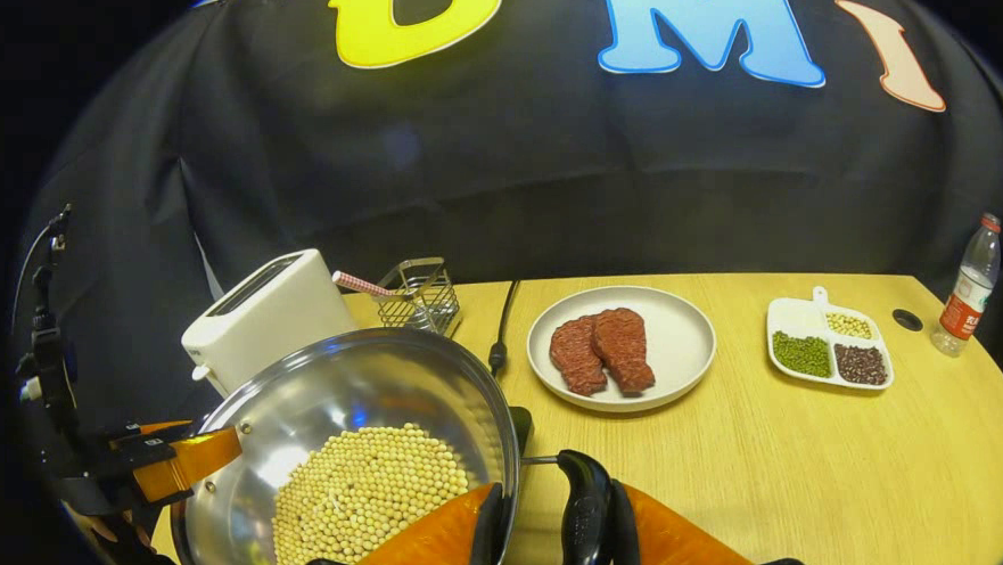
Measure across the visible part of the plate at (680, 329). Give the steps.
Physical size ≈ 21.1 cm
Opposite edges: (527, 349), (715, 349)
Apparent size = 715 - 527 = 188 px
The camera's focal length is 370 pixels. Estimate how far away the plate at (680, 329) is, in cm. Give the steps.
Distance = focal length * physical size / apparent size = 370 * 21.1 / 188 = 41.5 cm
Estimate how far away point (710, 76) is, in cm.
36.4
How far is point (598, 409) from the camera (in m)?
0.337
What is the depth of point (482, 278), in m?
0.642
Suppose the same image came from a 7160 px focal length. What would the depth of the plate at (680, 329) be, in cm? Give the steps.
Distance = focal length * physical size / apparent size = 7160 * 21.1 / 188 = 803.6 cm
